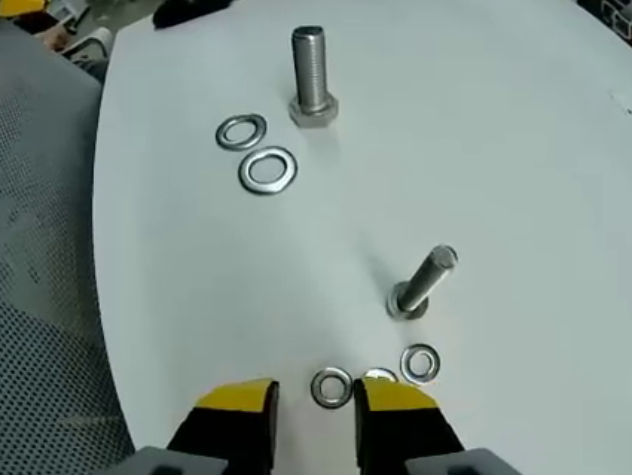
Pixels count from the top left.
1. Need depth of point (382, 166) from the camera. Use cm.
19.1 cm
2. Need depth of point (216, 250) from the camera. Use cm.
16.8 cm
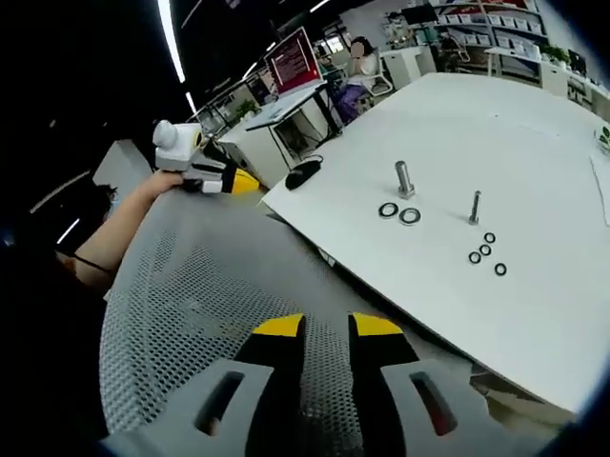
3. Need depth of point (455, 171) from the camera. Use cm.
31.1 cm
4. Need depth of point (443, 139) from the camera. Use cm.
38.2 cm
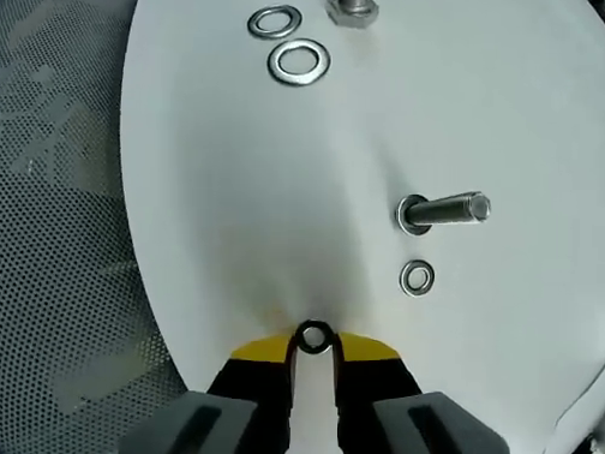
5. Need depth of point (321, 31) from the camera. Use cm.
12.8 cm
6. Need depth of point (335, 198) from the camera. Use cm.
12.7 cm
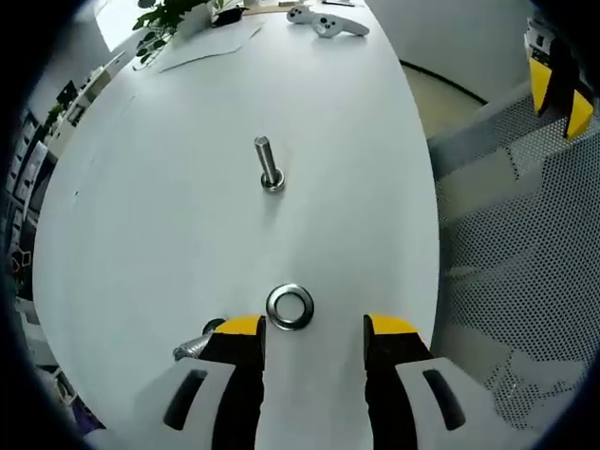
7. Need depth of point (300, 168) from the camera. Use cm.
18.7 cm
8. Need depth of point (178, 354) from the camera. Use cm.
7.6 cm
